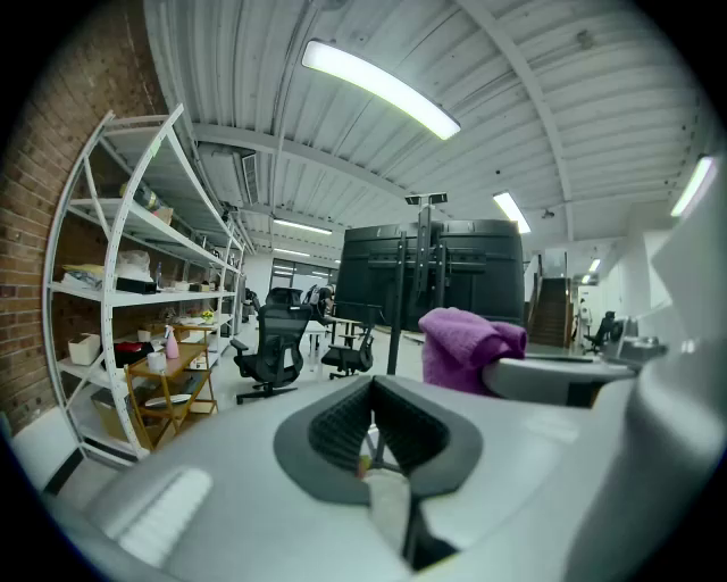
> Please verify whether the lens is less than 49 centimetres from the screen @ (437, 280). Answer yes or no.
No
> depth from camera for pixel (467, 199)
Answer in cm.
231.7 centimetres
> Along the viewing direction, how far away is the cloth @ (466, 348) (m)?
0.112 metres
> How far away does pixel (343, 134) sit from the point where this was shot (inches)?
57.8 inches
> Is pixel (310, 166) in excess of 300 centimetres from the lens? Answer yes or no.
No
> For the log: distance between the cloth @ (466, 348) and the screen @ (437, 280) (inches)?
30.2 inches
